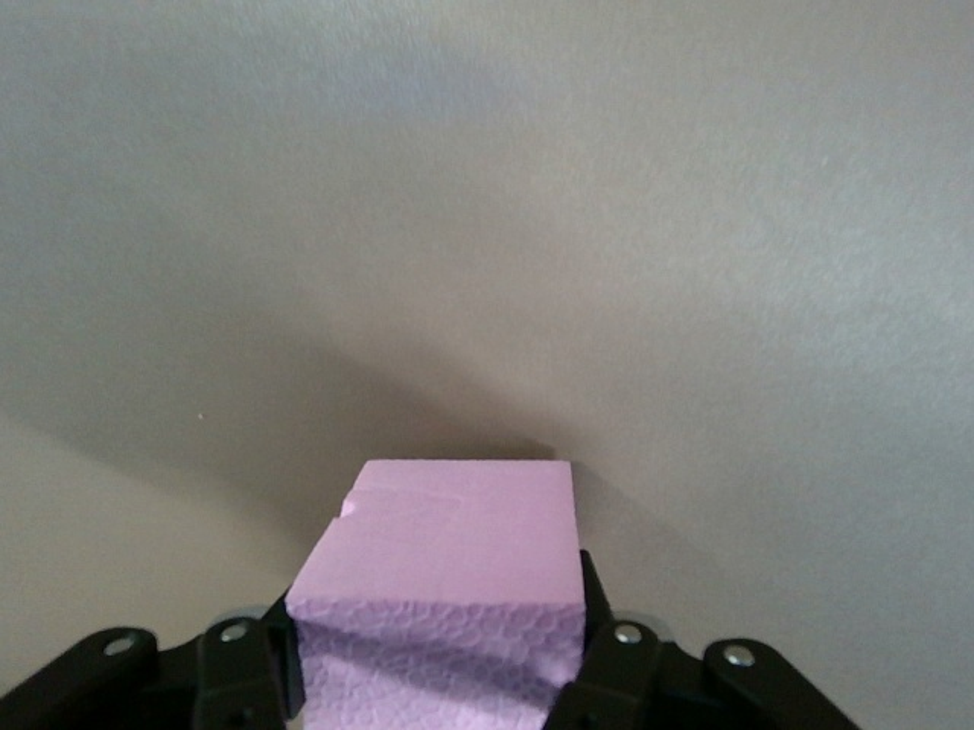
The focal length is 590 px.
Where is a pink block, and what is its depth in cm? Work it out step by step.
Pixel: (437, 596)
Opposite edges: (288, 595), (583, 595)
Span in the image = 583 - 288 = 295 px
Real span: about 5.7 cm
Distance from the camera = focal length * real span / span in the image = 590 * 5.7 / 295 = 11.4 cm
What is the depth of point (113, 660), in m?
0.10
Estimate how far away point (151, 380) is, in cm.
18.0
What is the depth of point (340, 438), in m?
0.18
